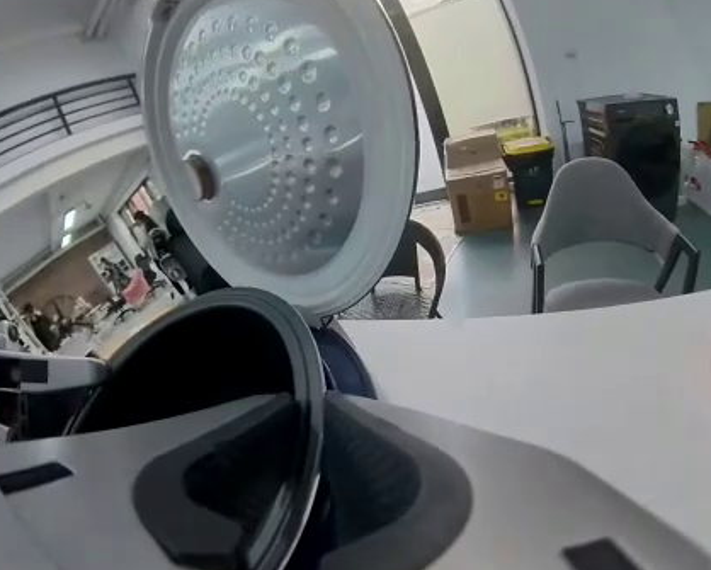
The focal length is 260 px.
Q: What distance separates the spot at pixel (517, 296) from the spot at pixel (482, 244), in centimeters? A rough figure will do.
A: about 76 centimeters
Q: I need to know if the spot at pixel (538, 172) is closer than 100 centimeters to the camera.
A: no
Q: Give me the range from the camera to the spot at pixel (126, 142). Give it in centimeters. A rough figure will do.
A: about 288 centimeters
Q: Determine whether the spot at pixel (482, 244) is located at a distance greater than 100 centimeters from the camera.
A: yes
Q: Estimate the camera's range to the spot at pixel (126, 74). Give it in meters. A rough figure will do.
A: about 2.73 meters
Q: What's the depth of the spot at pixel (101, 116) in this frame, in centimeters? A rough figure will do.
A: about 257 centimeters
